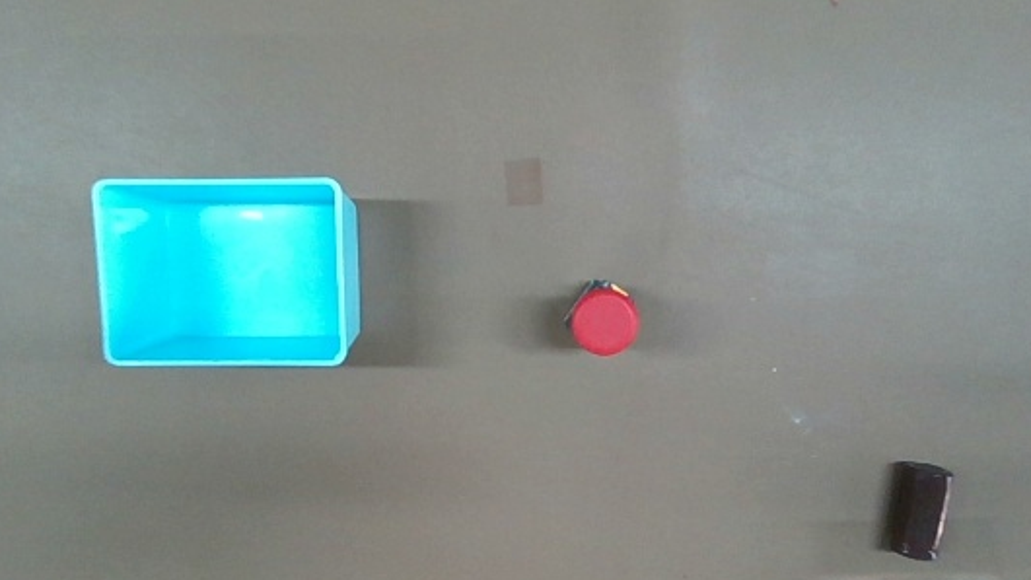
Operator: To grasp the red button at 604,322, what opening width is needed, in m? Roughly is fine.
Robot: 0.04 m
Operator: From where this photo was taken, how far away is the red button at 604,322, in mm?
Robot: 434 mm
